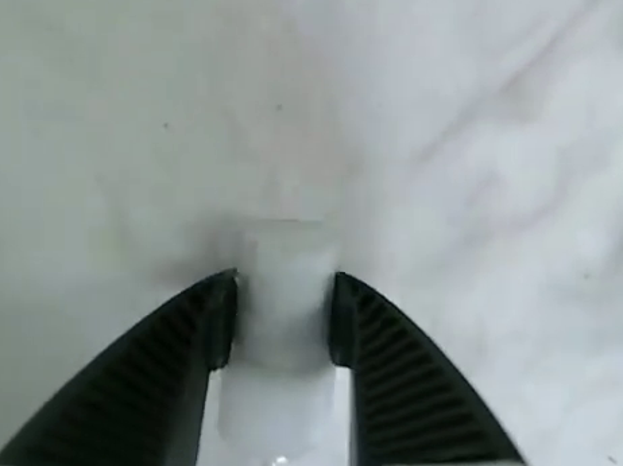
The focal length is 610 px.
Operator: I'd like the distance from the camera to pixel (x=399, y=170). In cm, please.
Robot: Maybe 12.4 centimetres.
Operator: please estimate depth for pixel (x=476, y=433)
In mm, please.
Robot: 90 millimetres, roughly.
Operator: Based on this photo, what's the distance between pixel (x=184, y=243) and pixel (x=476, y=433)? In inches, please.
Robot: 2.7 inches or so.
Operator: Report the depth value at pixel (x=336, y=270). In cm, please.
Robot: Roughly 12.8 centimetres from the viewpoint.
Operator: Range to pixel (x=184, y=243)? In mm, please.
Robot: 128 millimetres or so.
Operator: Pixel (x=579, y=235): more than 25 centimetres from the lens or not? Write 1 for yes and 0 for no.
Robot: 0
